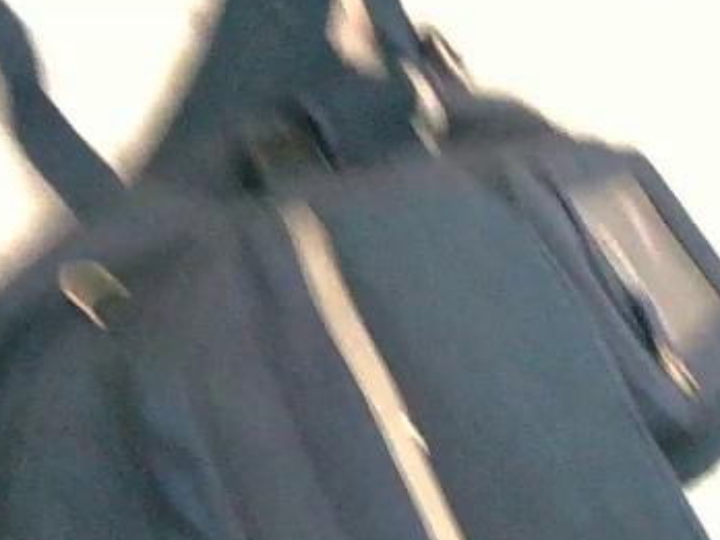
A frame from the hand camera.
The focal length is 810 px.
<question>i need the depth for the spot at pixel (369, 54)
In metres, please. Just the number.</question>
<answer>0.422</answer>
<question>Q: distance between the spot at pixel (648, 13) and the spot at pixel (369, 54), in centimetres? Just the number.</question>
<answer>19.9</answer>
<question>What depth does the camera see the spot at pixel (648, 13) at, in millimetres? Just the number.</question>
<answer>511</answer>
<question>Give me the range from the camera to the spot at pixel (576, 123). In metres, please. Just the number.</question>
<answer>0.515</answer>
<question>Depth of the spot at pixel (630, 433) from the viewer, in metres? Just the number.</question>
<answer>0.241</answer>
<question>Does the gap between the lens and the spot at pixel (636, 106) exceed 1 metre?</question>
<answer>no</answer>
